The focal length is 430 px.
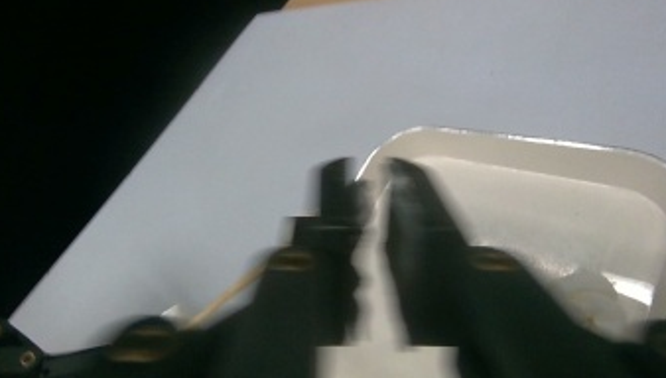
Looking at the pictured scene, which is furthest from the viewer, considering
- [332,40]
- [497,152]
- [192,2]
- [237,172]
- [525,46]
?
[192,2]

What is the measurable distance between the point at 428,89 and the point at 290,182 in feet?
0.378

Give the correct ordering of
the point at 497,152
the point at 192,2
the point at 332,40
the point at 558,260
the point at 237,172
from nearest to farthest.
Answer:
the point at 558,260 < the point at 497,152 < the point at 237,172 < the point at 332,40 < the point at 192,2

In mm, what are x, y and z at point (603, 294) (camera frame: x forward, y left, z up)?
(165, -103, -40)

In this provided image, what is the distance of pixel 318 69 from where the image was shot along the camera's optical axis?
37.8 cm

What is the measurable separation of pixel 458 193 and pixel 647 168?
0.082 m

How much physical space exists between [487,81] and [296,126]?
151 mm

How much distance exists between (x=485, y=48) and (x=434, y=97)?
4.7 cm

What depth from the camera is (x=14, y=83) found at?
2.596ft

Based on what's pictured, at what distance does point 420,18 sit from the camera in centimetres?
33.7

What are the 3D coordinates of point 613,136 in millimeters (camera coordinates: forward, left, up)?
(199, -130, 24)

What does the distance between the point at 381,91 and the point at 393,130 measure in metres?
0.046

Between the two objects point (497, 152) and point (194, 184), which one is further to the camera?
point (194, 184)

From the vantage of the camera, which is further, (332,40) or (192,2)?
(192,2)

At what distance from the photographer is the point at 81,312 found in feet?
1.194

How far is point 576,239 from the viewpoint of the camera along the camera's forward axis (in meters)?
0.182

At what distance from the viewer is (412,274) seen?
83mm

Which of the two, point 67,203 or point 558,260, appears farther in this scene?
point 67,203

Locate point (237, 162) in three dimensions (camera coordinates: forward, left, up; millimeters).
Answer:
(363, 81, 23)

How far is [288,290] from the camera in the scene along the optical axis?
67 mm

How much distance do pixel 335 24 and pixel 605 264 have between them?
322 mm

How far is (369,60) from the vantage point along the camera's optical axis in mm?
344

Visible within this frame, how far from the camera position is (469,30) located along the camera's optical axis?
0.973ft
